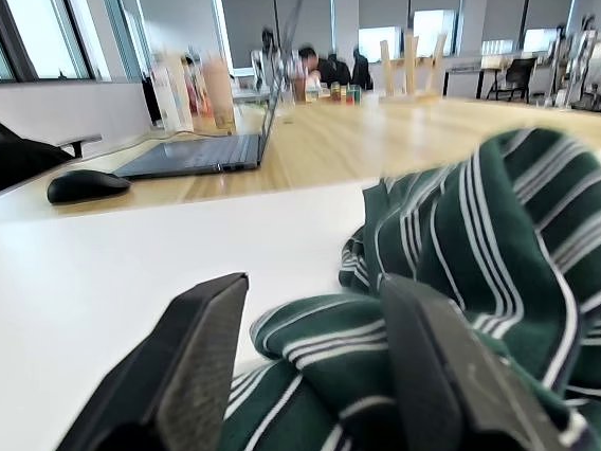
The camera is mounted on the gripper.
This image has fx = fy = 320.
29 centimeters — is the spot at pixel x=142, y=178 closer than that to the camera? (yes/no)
No
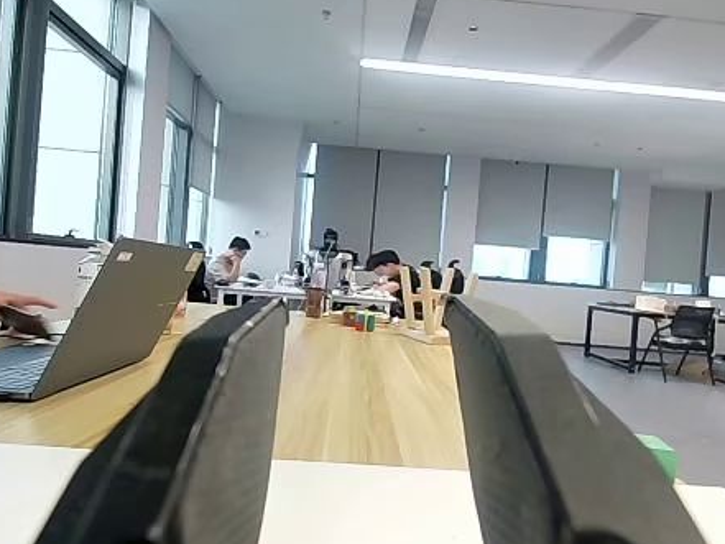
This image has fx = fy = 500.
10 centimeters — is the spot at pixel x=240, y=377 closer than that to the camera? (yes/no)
Yes
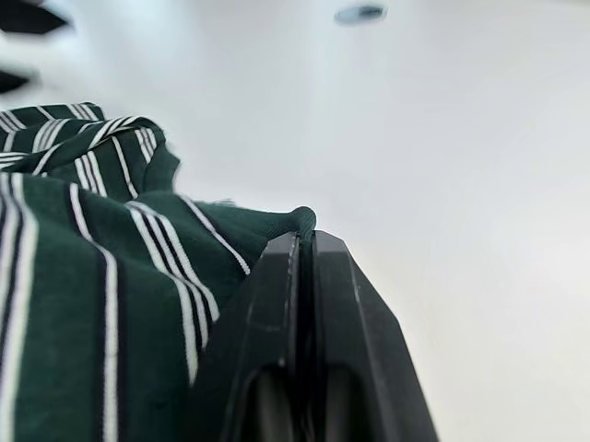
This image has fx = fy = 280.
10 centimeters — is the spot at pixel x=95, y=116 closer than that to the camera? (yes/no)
No
